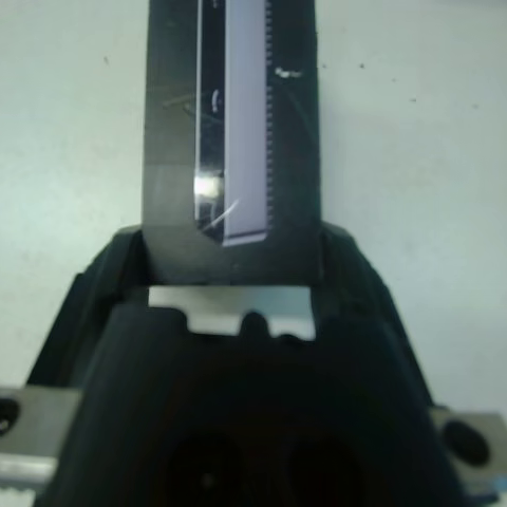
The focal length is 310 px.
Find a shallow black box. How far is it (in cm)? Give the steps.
Location: (231, 211)
Edges: (145, 142), (318, 142)
Size in pixels = 318 - 145 = 173 px
Real size ~ 5.6 cm
Depth = focal length * real size / size in pixels = 310 * 5.6 / 173 = 10.0 cm
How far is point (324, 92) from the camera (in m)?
0.154
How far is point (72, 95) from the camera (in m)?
0.140
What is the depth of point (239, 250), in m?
0.098
